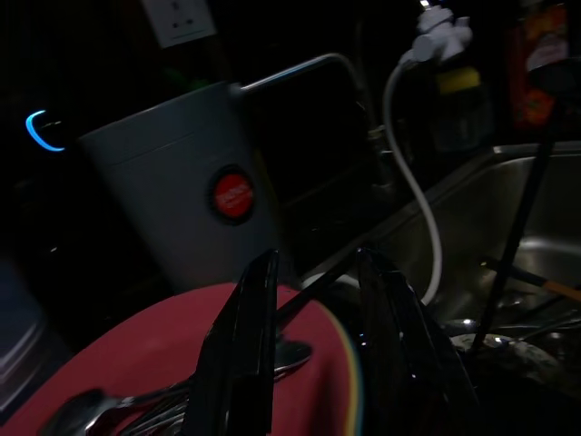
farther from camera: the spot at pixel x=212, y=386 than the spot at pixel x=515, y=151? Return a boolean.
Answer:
false
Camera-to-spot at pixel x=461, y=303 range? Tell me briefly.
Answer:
Roughly 61.0 cm from the viewpoint.
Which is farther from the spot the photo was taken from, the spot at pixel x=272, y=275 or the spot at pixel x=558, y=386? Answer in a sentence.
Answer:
The spot at pixel x=558, y=386 is farther.
